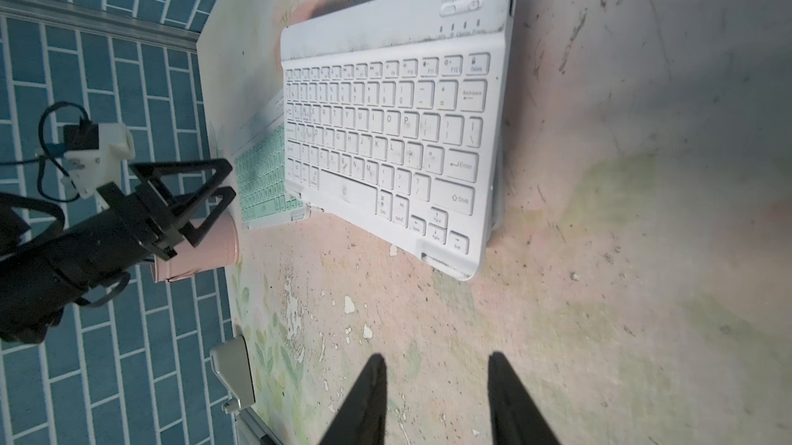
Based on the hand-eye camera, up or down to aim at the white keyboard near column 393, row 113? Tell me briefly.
Up.
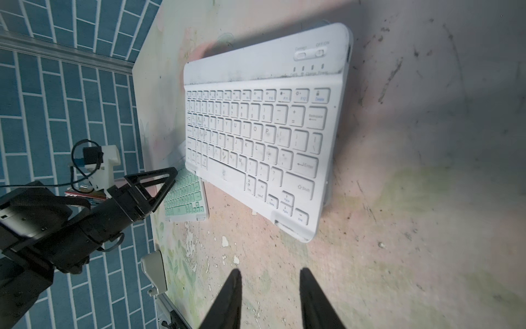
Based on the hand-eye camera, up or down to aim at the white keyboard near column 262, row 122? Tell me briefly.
Up.
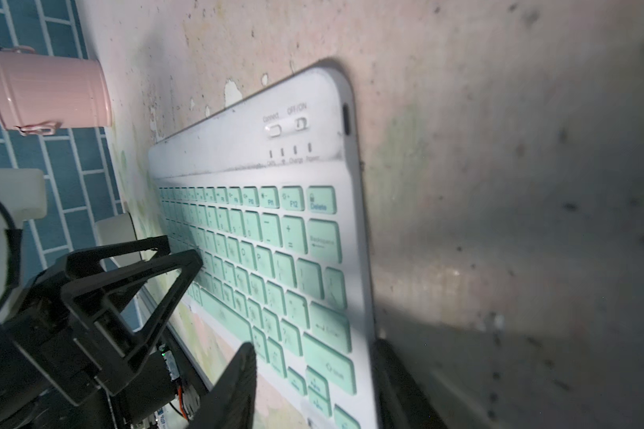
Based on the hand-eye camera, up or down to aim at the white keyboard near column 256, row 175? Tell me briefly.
Up.
